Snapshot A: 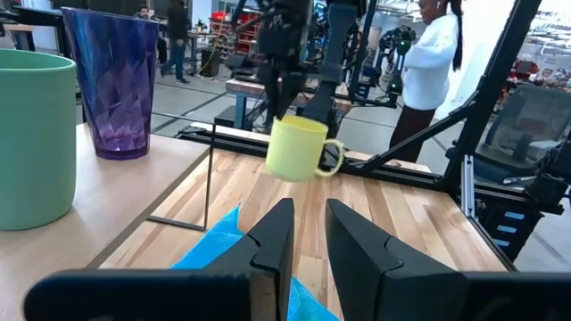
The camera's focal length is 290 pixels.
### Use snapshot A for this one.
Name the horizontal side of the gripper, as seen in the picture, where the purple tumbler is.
left

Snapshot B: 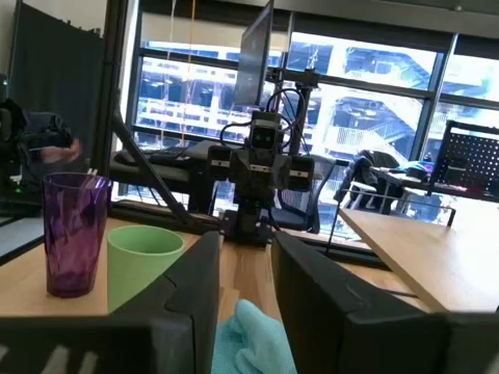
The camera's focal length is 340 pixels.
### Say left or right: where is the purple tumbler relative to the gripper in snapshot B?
left

